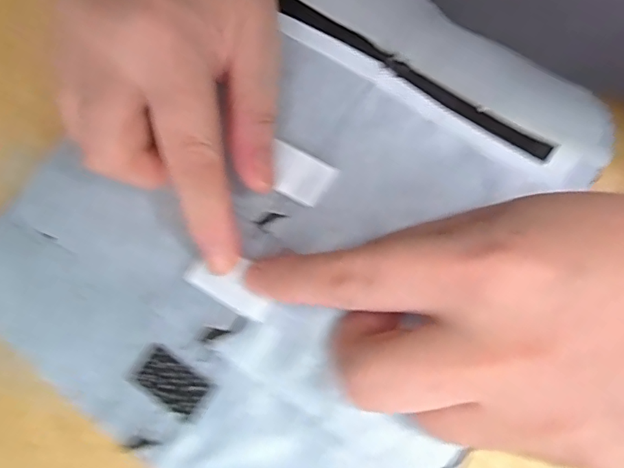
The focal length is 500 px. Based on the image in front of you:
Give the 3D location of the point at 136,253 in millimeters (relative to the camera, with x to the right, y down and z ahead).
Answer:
(-70, 8, 196)

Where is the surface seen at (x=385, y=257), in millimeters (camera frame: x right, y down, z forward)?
(22, 7, 152)

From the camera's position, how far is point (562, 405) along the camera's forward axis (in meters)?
0.133

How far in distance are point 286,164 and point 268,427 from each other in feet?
0.324

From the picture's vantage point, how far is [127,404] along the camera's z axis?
0.178 m

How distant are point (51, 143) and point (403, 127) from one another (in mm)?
149

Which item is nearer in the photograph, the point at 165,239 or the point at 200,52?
the point at 200,52

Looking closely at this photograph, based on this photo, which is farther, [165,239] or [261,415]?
[165,239]

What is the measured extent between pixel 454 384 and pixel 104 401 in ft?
0.403

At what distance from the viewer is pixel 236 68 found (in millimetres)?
189

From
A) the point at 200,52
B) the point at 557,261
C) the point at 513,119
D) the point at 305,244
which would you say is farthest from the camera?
the point at 513,119

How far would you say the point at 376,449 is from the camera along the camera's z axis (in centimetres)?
17.5

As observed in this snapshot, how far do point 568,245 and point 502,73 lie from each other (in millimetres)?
108

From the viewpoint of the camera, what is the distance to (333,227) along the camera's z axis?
19.7 cm

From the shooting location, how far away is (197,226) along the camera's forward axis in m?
0.180

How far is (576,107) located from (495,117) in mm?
32

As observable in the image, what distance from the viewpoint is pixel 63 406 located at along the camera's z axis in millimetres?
178

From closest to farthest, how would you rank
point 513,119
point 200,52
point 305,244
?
point 200,52 < point 305,244 < point 513,119

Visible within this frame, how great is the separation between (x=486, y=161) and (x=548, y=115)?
35mm

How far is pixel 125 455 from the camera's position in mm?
173

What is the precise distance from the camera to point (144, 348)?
185 millimetres

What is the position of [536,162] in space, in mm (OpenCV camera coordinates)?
(90, -29, 208)

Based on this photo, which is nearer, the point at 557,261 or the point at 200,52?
the point at 557,261
